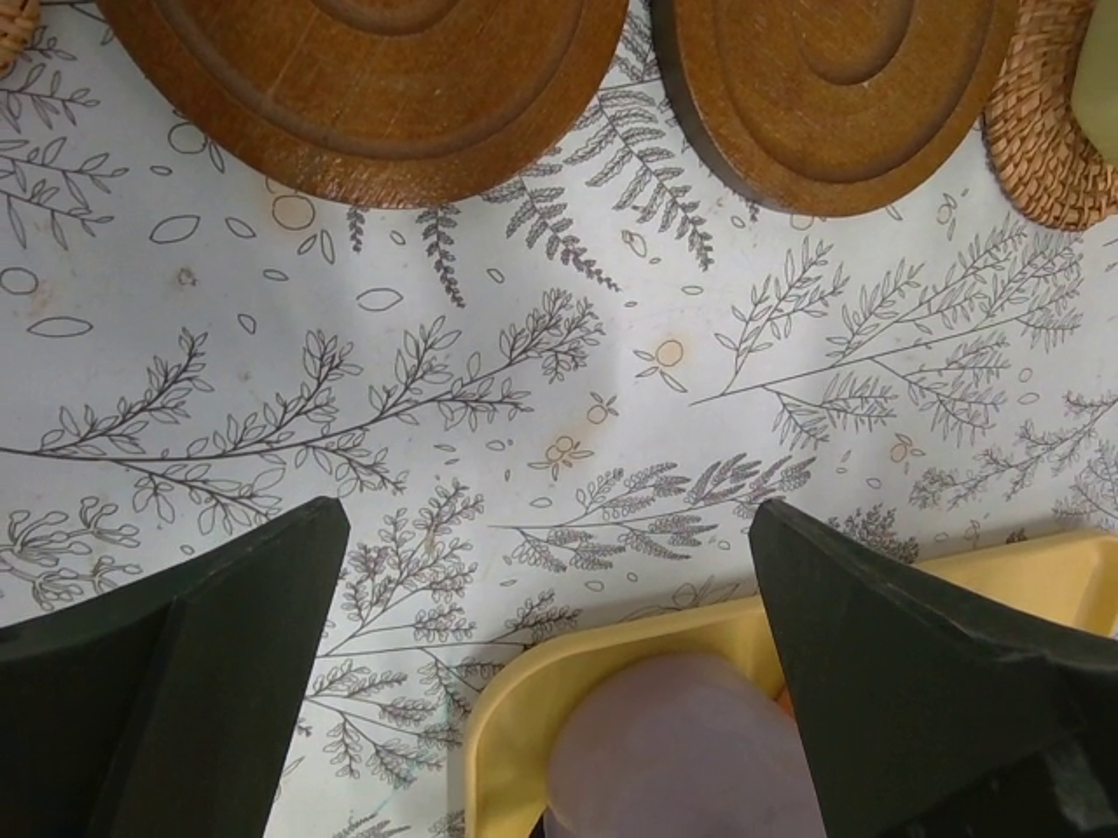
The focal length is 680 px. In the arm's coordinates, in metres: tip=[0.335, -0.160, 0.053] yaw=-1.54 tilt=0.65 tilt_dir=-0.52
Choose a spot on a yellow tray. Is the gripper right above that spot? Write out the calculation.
Yellow tray: pixel (1061, 580)
Going straight down, the gripper lands at: (489, 448)
Offset right in the image ≈ 0.263 m
Offset up in the image ≈ -0.096 m
Image right, in the arm's axes = (cos(yaw), sin(yaw)) = (cos(-1.54), sin(-1.54)) = (0.031, -1.000)
Image up, in the arm's axes = (-sin(yaw), cos(yaw)) = (1.000, 0.031)
Move = offset right · image right + offset up · image up = 0.263 · (0.031, -1.000) + (-0.096) · (1.000, 0.031) = (-0.088, -0.266) m
Target = tip + move = (0.335, -0.160) + (-0.088, -0.266) = (0.247, -0.426) m
Distance to move = √((-0.088)² + (-0.266)²) = 0.280 m
Lined up (within 0.02 m)? 0.280 ≥ 0.02, so no
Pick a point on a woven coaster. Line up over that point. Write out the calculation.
Woven coaster: pixel (1054, 173)
Going straight down, the gripper lands at: (489, 448)
Offset right in the image ≈ 0.188 m
Offset up in the image ≈ 0.075 m
Image right, in the arm's axes = (cos(yaw), sin(yaw)) = (cos(-1.54), sin(-1.54)) = (0.031, -1.000)
Image up, in the arm's axes = (-sin(yaw), cos(yaw)) = (1.000, 0.031)
Move = offset right · image right + offset up · image up = 0.188 · (0.031, -1.000) + 0.075 · (1.000, 0.031) = (0.081, -0.186) m
Target = tip + move = (0.335, -0.160) + (0.081, -0.186) = (0.416, -0.346) m
Distance to move = √(0.081² + (-0.186)²) = 0.203 m
Lined up before the move (within 0.02 m)? 0.203 ≥ 0.02, so no
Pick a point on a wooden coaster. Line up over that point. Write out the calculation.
Wooden coaster: pixel (825, 105)
Going straight down, the gripper lands at: (489, 448)
Offset right in the image ≈ 0.092 m
Offset up in the image ≈ 0.090 m
Image right, in the arm's axes = (cos(yaw), sin(yaw)) = (cos(-1.54), sin(-1.54)) = (0.031, -1.000)
Image up, in the arm's axes = (-sin(yaw), cos(yaw)) = (1.000, 0.031)
Move = offset right · image right + offset up · image up = 0.092 · (0.031, -1.000) + 0.090 · (1.000, 0.031) = (0.093, -0.089) m
Target = tip + move = (0.335, -0.160) + (0.093, -0.089) = (0.428, -0.249) m
Distance to move = √(0.093² + (-0.089)²) = 0.129 m
Lined up before the move (within 0.02 m)? 0.129 ≥ 0.02, so no
